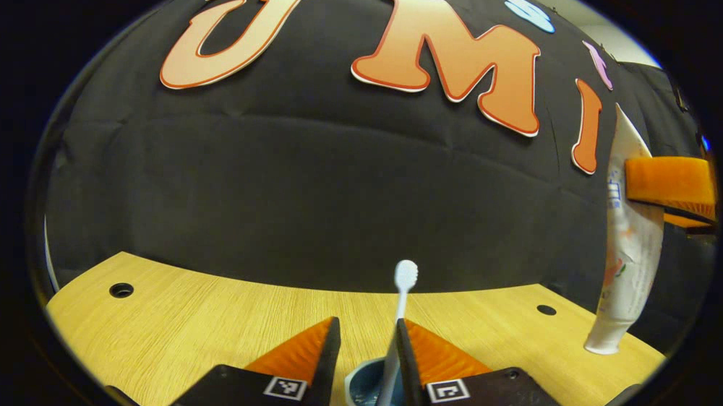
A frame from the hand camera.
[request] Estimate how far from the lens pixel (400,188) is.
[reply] 37.6 cm
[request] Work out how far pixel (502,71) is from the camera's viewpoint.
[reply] 32.6 cm
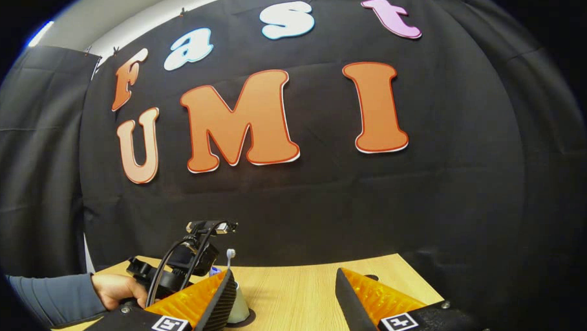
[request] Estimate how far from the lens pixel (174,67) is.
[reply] 65.0 cm
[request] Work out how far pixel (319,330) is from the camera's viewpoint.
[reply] 30.2 cm
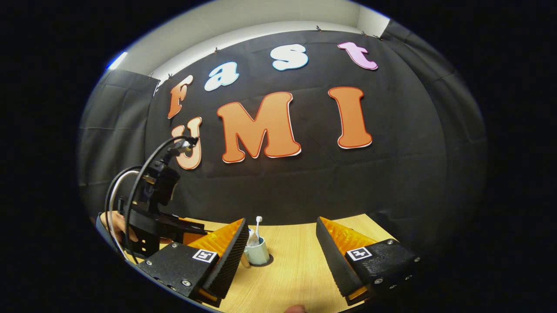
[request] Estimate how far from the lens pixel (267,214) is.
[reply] 64.6 cm
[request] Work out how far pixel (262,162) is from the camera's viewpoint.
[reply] 60.6 cm
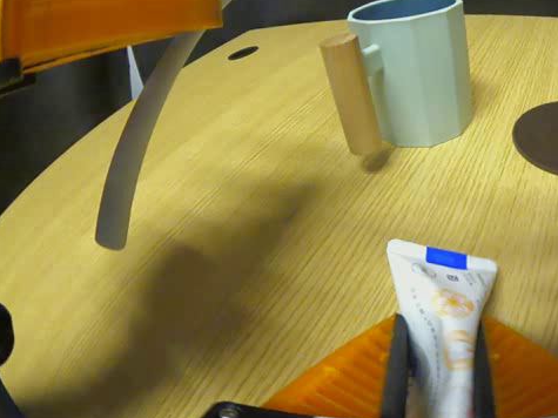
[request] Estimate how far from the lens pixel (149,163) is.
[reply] 42.7 cm
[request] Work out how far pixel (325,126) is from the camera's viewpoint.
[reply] 33.3 cm
